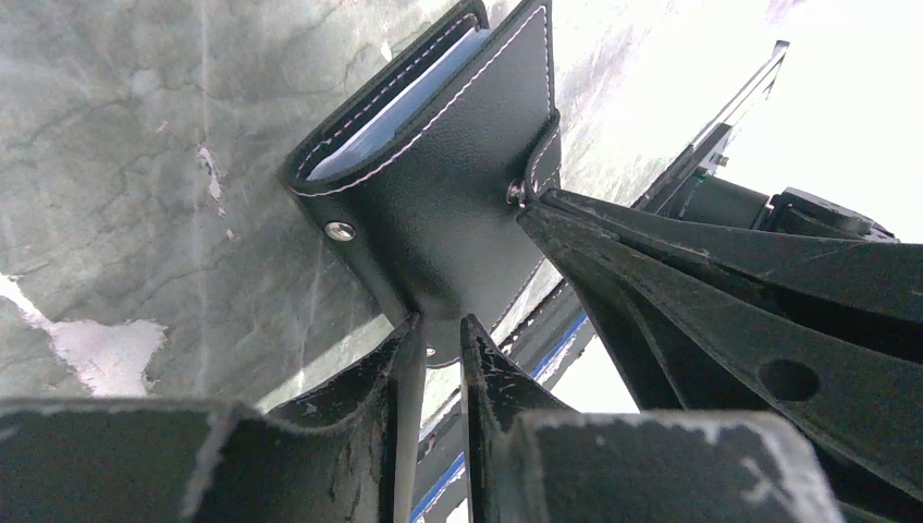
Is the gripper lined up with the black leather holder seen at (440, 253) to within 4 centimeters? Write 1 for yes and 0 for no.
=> 1
